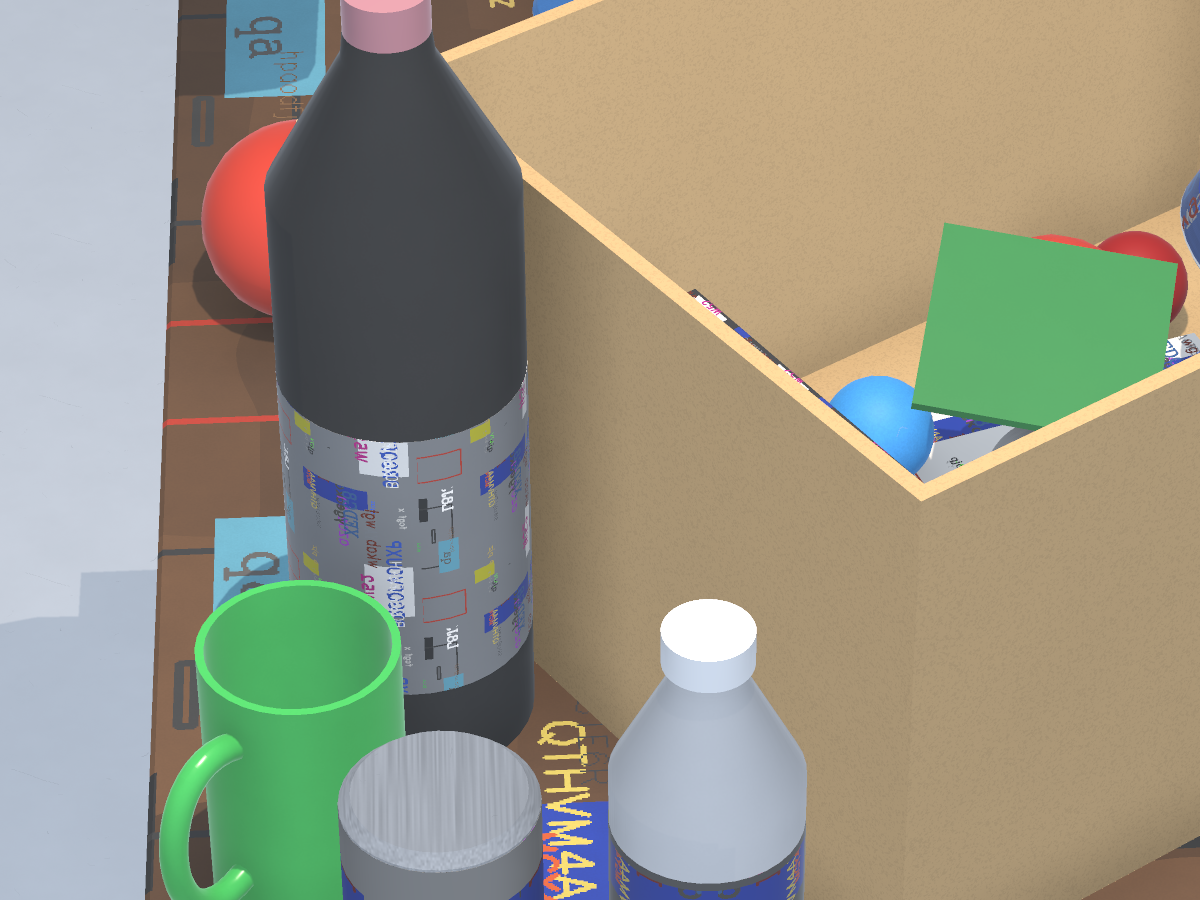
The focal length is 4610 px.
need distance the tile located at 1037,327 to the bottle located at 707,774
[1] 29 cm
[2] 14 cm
1
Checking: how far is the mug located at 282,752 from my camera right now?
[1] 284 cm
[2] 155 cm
2
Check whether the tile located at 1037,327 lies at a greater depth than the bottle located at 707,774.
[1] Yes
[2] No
1
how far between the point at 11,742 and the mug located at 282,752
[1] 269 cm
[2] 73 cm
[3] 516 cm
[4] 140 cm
4
